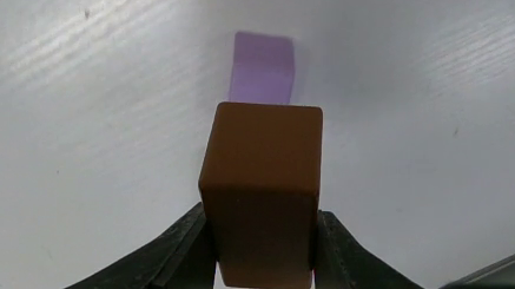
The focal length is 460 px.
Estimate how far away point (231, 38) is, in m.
0.233
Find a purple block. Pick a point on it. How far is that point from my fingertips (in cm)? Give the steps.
Where the fingertips would meet: at (263, 215), depth: about 14.9 cm
Purple block: at (263, 76), depth: about 21.9 cm
Forward = object depth - fingertip depth = 21.9 - 14.9 = 7.0 cm
Right of the fingertips: about -0.3 cm
Down from the fingertips: about -5.8 cm
Total distance = sqrt(forward^2 + right^2 + down^2) = sqrt(7.0^2 + (-0.3)^2 + (-5.8)^2) = 9.1 cm
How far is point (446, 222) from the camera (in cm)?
29.9
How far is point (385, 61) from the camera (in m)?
0.247
